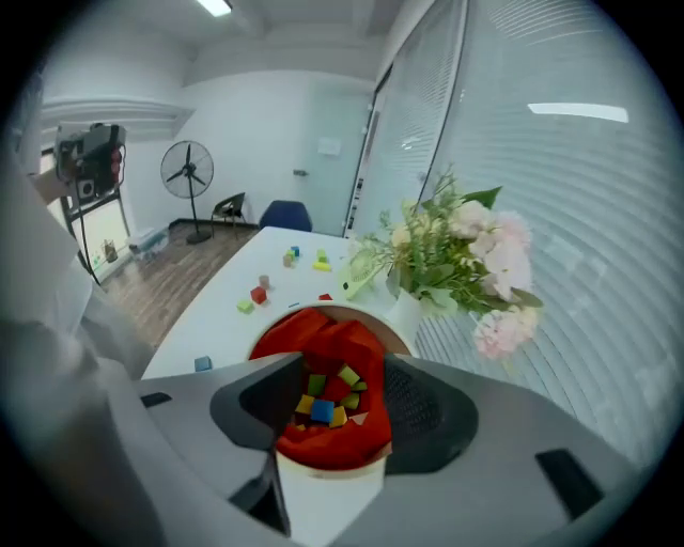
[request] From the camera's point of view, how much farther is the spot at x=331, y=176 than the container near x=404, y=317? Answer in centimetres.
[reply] I'd say 186.8 centimetres.
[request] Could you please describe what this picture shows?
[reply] A gripper is positioned over a round container lined with red material and holding colourful blocks, on a white table with more scattered blocks and a vase of flowers, in a room with a standing fan and chairs.
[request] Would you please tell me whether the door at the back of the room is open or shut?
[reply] It looks shut.
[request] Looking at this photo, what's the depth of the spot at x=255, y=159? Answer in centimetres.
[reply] 191.1 centimetres, roughly.
